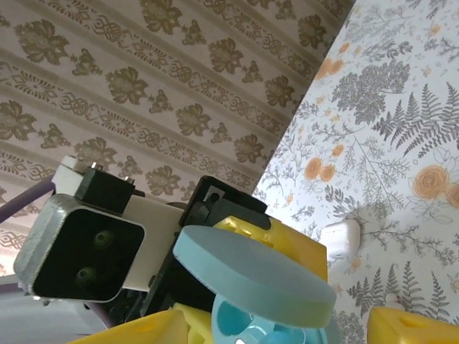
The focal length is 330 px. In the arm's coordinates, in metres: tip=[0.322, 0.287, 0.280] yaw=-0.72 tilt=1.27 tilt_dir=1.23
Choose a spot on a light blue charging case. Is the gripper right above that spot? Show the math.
Light blue charging case: pixel (275, 334)
Going straight down, the gripper lands at: (320, 334)
Error right in the picture ~ -0.013 m
Error up in the picture ~ 0.003 m
Picture right, in the arm's axes = (cos(yaw), sin(yaw)) = (cos(-0.72), sin(-0.72)) = (0.752, -0.659)
Picture up, in the arm's axes = (-sin(yaw), cos(yaw)) = (0.659, 0.752)
Move = error right * picture right + error up * picture up = -0.013 * (0.752, -0.659) + 0.003 * (0.659, 0.752) = (-0.008, 0.011) m
New position = tip + move = (0.322, 0.287) + (-0.008, 0.011) = (0.314, 0.298) m
Distance to move = sqrt((-0.008)**2 + 0.011**2) = 0.014 m
Lined up (within 0.02 m)? 0.014 < 0.02, so yes
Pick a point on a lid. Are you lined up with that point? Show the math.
Lid: pixel (258, 280)
Going straight down, the gripper lands at: (320, 334)
Error right in the picture ~ 0.010 m, after correcting for the viewing angle (in raw pixels, the point is left of the landing spot)
Error up in the picture ~ 0.007 m
Picture right, in the arm's axes = (cos(yaw), sin(yaw)) = (cos(-0.72), sin(-0.72)) = (0.752, -0.659)
Picture up, in the arm's axes = (-sin(yaw), cos(yaw)) = (0.659, 0.752)
Move = error right * picture right + error up * picture up = 0.010 * (0.752, -0.659) + 0.007 * (0.659, 0.752) = (0.012, -0.001) m
New position = tip + move = (0.322, 0.287) + (0.012, -0.001) = (0.334, 0.286) m
Distance to move = sqrt(0.012**2 + (-0.001)**2) = 0.012 m
Lined up (within 0.02 m)? 0.012 < 0.02, so yes
